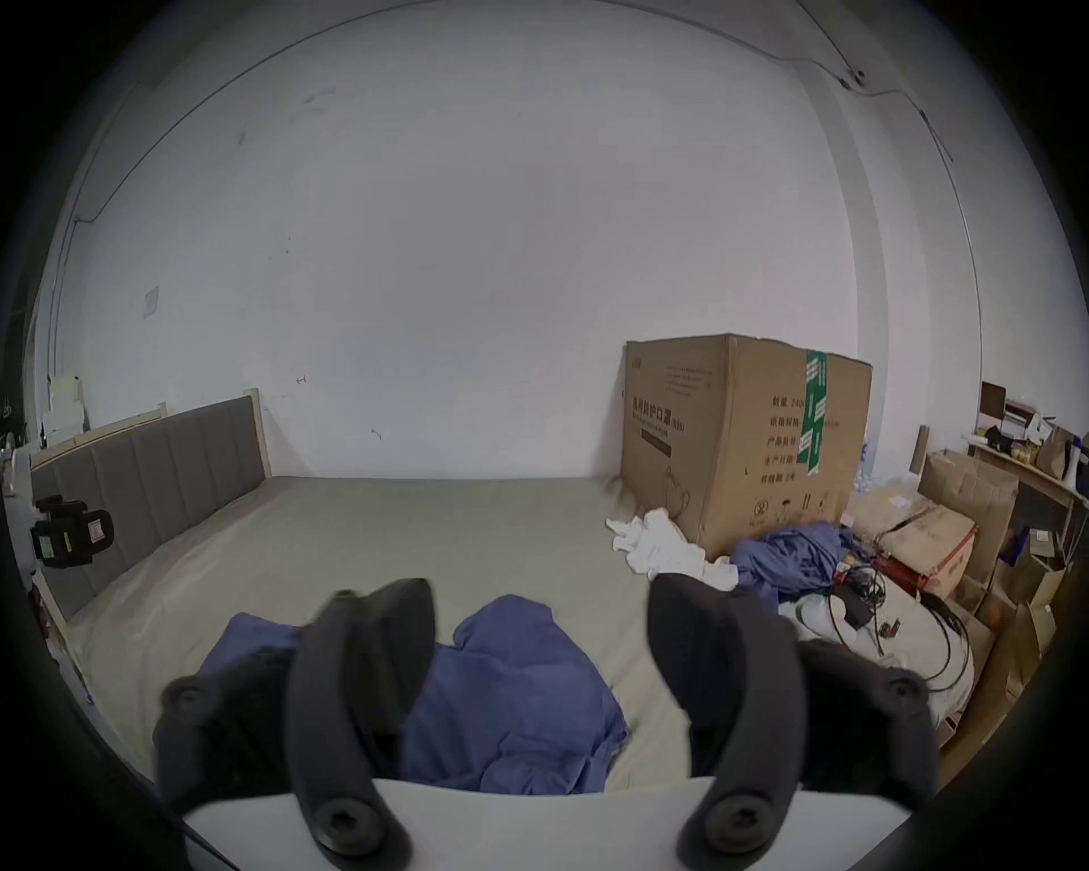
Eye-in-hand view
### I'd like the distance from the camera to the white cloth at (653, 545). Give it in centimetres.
66.7 cm.

